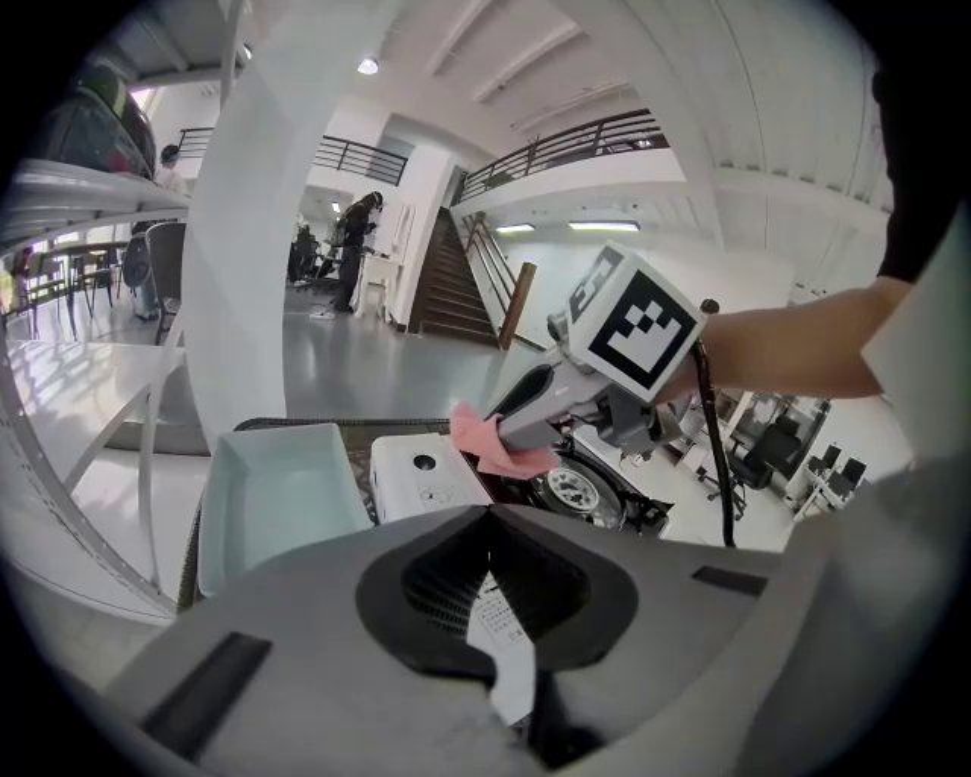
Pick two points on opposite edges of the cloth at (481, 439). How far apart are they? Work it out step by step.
Real size ≈ 10.0 cm
Edge pixels: (449, 420), (539, 474)
Size in the image = √((539 − 449)² + (474 − 420)²) = 105 px
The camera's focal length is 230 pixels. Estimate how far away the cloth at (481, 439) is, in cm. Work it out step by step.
Distance = focal length × real size / size in the image = 230 × 10.0 / 105 = 21.9 cm
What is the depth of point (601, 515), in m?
0.219
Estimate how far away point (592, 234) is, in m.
3.093
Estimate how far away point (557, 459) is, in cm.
21.2
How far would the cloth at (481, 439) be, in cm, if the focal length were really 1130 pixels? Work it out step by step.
Distance = focal length × real size / size in the image = 1130 × 10.0 / 105 = 107.6 cm
